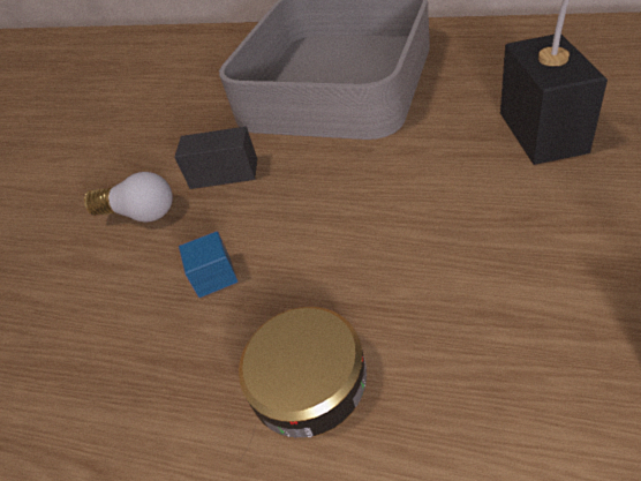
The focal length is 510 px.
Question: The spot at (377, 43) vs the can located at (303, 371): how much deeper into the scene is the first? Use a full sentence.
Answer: The depth gap between the can located at (303, 371) and the farther spot at (377, 43) is 0.354 metres.

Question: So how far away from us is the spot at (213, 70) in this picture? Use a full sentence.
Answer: The distance from the camera to the spot at (213, 70) comes out to 0.729 metres.

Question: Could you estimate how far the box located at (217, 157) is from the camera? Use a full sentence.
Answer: In this image, the depth of the box located at (217, 157) is roughly 0.523 metres.

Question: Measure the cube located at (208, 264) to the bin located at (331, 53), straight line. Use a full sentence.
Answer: In the real scene, the cube located at (208, 264) and the bin located at (331, 53) are separated by 0.403 metres, point to point.

